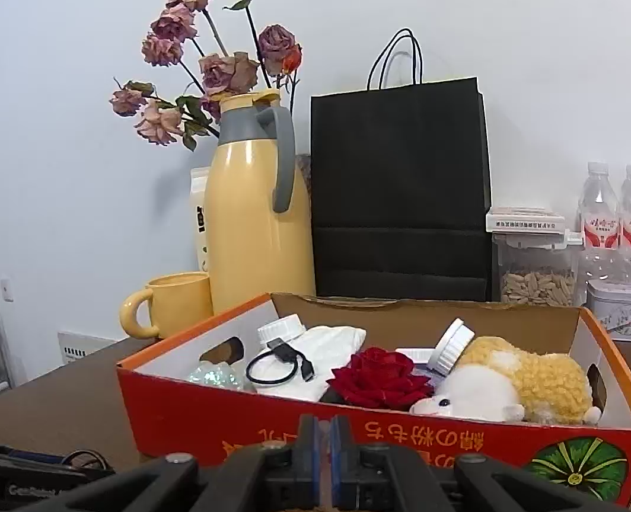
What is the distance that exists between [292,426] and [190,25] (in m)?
0.575

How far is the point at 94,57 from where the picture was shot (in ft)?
3.261

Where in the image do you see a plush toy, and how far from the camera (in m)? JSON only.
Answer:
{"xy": [518, 386], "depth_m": 0.243}

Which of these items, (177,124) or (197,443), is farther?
(177,124)

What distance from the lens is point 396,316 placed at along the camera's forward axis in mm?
428

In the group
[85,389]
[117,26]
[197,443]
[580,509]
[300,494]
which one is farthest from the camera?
[117,26]

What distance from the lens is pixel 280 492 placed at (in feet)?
0.275

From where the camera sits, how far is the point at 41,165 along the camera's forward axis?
1157mm

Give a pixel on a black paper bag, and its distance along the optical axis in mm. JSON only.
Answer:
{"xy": [400, 191], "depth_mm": 592}

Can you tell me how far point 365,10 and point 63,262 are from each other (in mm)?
1046

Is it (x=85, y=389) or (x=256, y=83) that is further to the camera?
(x=256, y=83)

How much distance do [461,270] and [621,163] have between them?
313 millimetres

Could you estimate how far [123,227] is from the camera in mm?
1012

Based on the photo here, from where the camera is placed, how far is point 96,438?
31.0cm

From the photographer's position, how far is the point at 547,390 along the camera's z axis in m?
0.241

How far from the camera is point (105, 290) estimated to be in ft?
3.542

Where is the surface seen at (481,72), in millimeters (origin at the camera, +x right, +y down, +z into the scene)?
(254, -295, 614)

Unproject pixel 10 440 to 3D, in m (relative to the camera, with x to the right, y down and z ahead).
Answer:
(-0.277, 0.153, 0.301)

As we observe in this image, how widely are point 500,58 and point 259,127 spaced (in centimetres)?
38.8
